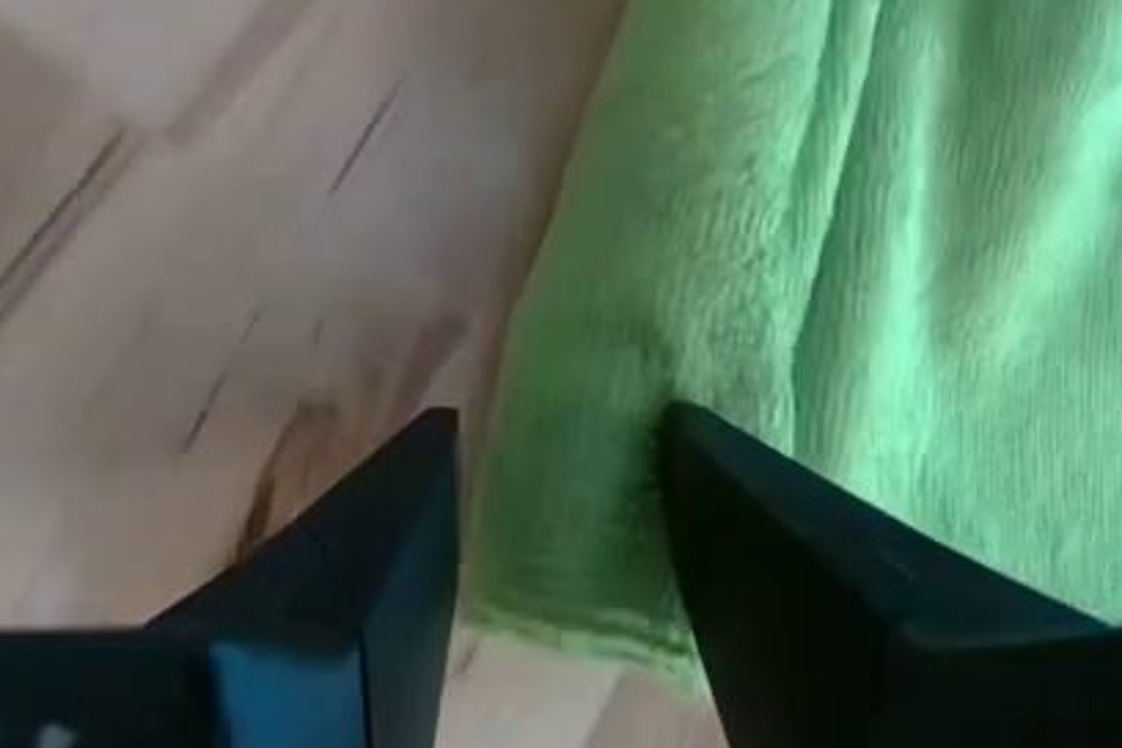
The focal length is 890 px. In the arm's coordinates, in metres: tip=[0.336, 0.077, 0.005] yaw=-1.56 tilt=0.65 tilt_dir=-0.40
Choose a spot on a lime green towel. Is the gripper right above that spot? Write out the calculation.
Lime green towel: pixel (952, 232)
Where the gripper would land: (567, 444)
Gap right in the image ≈ 0.069 m
Gap up in the image ≈ 0.035 m
Image right, in the arm's axes = (cos(yaw), sin(yaw)) = (cos(-1.56), sin(-1.56)) = (0.011, -1.000)
Image up, in the arm's axes = (-sin(yaw), cos(yaw)) = (1.000, 0.011)
Move = gap right × image right + gap up × image up = 0.069 × (0.011, -1.000) + 0.035 × (1.000, 0.011) = (0.036, -0.069) m
Target = tip + move = (0.336, 0.077) + (0.036, -0.069) = (0.372, 0.008) m
Length of the move = √(0.036² + (-0.069)²) = 0.078 m
Lined up (within 0.02 m)? 0.078 ≥ 0.02, so no
